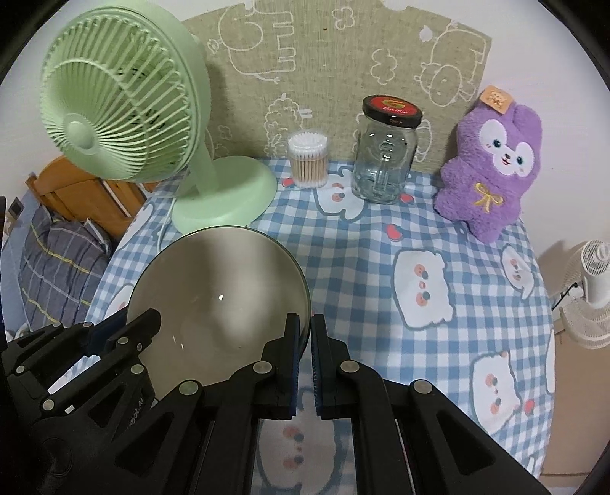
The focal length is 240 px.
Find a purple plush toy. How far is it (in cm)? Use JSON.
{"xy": [492, 171], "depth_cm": 20.8}
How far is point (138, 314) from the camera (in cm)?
13.4
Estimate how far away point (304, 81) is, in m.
0.258
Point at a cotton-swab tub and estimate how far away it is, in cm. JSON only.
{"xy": [308, 160], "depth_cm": 29.4}
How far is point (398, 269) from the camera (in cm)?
26.0
